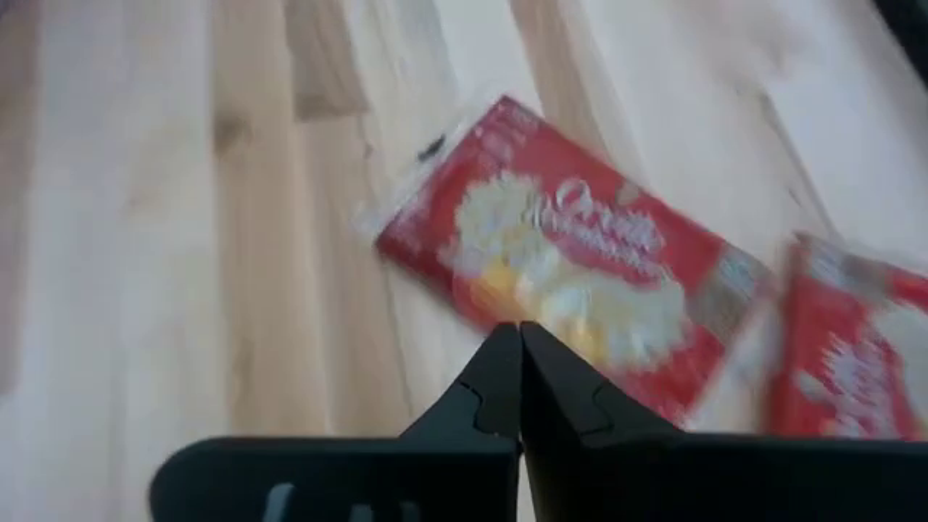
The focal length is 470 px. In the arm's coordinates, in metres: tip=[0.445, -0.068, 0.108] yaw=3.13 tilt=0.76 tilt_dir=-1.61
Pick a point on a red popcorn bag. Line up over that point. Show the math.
Red popcorn bag: pixel (848, 392)
Spot straight below the gripper: (487, 398)
Gap right in the image: about 0.160 m
Gap up in the image: about 0.002 m
Image right, in the arm's axes = (cos(yaw), sin(yaw)) = (cos(3.13), sin(3.13)) = (-1.000, 0.012)
Image up, in the arm's axes = (-sin(yaw), cos(yaw)) = (-0.012, -1.000)
Move = gap right * image right + gap up * image up = 0.160 * (-1.000, 0.012) + 0.002 * (-0.012, -1.000) = (-0.160, 0.000) m
New position = tip + move = (0.445, -0.068) + (-0.160, 0.000) = (0.285, -0.068) m
Distance to move = sqrt((-0.160)^2 + 0.000^2) = 0.160 m
Lined up already (within 0.02 m)? 0.160 >= 0.02, so no
